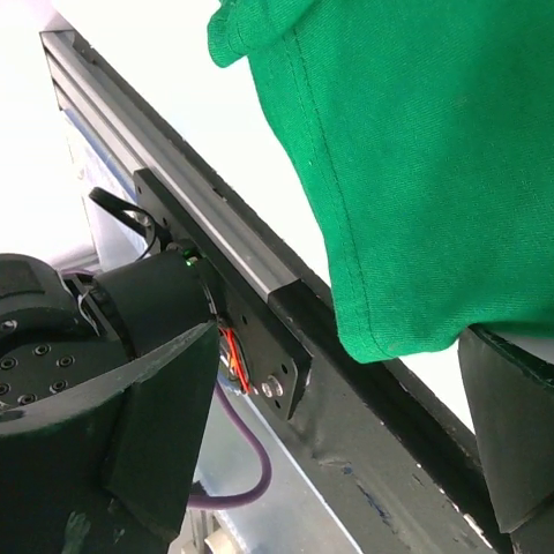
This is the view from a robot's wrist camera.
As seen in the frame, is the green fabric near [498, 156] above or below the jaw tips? above
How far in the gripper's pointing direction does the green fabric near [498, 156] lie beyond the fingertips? about 0.6 in
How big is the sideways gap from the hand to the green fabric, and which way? right 1.6 in
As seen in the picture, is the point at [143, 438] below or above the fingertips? below
